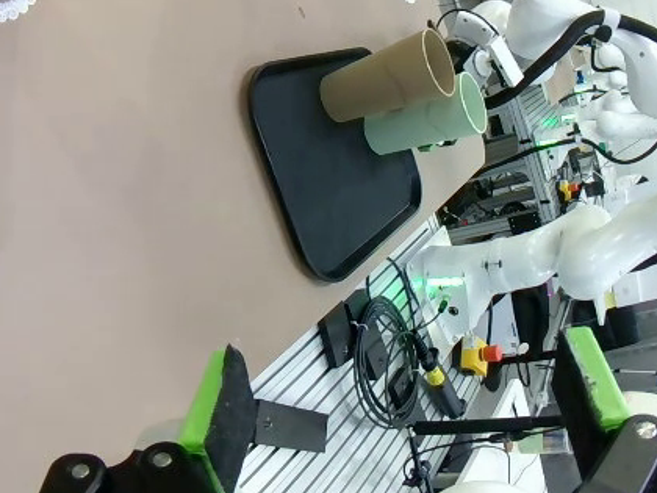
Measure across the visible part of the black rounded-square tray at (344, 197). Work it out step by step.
Real size ~ 26.4 cm
Edge pixels: (301, 58), (372, 250)
Apparent size = sqrt((372 - 301)**2 + (250 - 58)**2) = 205 px
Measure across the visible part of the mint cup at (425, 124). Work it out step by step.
Real size ~ 17.3 cm
Edge pixels: (373, 150), (482, 98)
Apparent size = sqrt((482 - 373)**2 + (150 - 98)**2) = 121 px
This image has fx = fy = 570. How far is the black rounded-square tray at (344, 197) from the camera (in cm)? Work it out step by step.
Distance from the camera = focal length * real size / apparent size = 570 * 26.4 / 205 = 73.4 cm
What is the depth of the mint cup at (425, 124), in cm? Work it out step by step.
Distance from the camera = focal length * real size / apparent size = 570 * 17.3 / 121 = 81.5 cm
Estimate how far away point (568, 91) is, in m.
2.843
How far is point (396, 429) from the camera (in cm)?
95.8
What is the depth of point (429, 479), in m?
0.933
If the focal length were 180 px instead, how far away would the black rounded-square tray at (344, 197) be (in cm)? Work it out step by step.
Distance from the camera = focal length * real size / apparent size = 180 * 26.4 / 205 = 23.2 cm
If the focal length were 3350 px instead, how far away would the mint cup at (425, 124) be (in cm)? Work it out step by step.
Distance from the camera = focal length * real size / apparent size = 3350 * 17.3 / 121 = 479.0 cm
